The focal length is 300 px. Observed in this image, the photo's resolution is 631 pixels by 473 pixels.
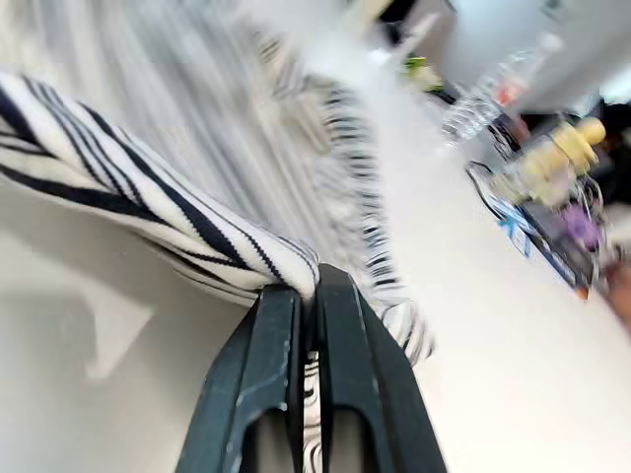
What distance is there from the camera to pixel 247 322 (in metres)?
0.068

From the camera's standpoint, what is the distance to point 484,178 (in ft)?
1.948

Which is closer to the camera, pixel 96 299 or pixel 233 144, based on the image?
pixel 96 299

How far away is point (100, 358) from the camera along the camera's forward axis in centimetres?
9.9

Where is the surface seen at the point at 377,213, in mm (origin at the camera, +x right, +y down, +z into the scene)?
(53, -35, 250)

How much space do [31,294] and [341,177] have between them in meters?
0.200

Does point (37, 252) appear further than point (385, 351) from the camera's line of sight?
Yes

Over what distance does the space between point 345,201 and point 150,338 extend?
163 mm

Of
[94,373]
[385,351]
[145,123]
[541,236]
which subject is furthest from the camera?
[541,236]

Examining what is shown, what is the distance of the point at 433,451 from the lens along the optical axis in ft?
0.167

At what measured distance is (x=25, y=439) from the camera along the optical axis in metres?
0.079

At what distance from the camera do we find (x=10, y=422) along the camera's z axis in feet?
0.258

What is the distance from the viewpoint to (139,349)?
10.6 centimetres

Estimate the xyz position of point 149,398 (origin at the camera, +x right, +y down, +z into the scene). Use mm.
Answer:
(-56, 49, 101)

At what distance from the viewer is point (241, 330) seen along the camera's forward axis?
6.7 cm

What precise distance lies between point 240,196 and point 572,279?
674mm

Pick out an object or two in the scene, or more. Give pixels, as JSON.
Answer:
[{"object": "clear plastic bottle", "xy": [490, 99]}]
